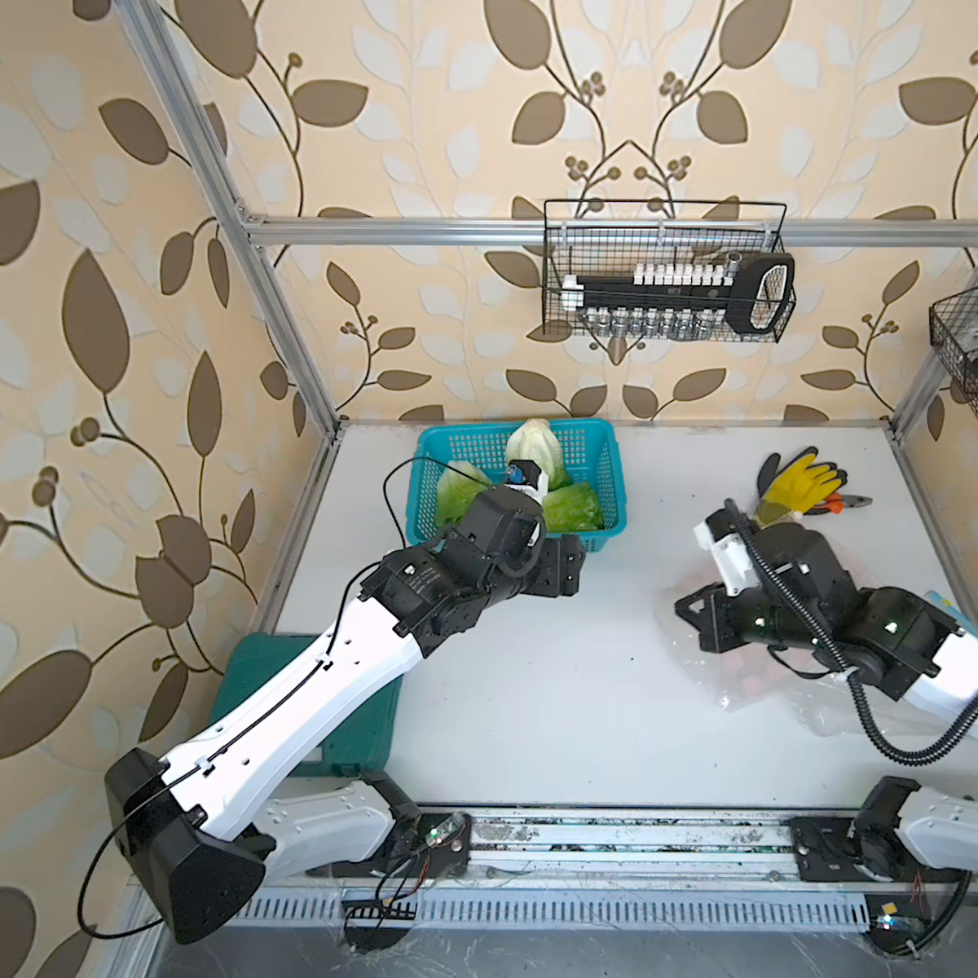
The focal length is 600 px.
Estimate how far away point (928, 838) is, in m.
0.601
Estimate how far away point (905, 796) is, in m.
0.650
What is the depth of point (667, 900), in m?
0.721
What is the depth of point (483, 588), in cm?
53.3
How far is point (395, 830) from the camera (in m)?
0.641
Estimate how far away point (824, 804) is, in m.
0.789
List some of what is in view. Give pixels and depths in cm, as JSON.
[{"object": "red handled pliers", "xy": [834, 503], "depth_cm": 107.8}, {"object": "aluminium base rail", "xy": [628, 874], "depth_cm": 74.7}]
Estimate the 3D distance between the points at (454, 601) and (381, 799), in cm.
31.1
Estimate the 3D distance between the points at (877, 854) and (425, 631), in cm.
56.2
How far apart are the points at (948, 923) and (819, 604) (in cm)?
49.0
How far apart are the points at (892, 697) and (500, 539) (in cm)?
36.2
